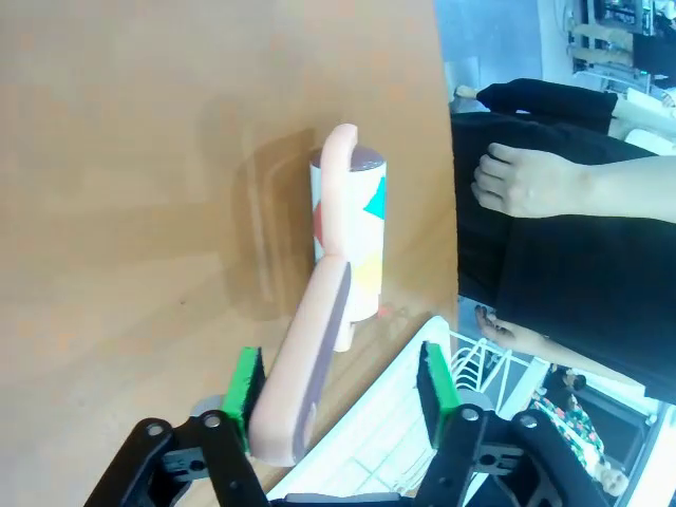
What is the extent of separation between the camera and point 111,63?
0.408 feet

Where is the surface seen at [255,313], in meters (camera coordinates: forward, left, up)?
(0.236, 0.052, -0.034)

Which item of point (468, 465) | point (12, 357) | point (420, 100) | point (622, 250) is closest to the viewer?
point (468, 465)

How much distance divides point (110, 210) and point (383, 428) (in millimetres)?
402

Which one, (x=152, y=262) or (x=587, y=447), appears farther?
(x=587, y=447)

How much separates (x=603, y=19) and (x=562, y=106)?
2.717 metres

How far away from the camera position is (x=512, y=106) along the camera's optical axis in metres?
1.377

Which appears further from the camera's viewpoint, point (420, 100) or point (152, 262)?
point (420, 100)

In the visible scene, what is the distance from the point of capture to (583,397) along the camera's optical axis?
4.542 metres

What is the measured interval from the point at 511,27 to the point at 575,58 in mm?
1582

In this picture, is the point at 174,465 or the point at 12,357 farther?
the point at 12,357

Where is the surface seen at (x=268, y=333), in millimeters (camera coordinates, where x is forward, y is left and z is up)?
(252, 46, -49)

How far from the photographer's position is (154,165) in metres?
0.158

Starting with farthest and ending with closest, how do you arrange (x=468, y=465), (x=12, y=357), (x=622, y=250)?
(x=622, y=250) → (x=12, y=357) → (x=468, y=465)

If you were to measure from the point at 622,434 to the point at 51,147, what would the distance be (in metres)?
6.099

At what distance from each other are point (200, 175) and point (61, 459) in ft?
0.608

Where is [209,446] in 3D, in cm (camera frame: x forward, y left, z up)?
(9.1, 3.4, -5.0)

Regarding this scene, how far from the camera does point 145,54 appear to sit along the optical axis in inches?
5.23

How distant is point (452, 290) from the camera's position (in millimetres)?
451

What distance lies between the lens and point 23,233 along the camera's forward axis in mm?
122

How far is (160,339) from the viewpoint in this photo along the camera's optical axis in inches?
7.54

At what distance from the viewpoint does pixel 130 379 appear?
0.604 ft

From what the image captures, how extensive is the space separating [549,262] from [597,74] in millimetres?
3450
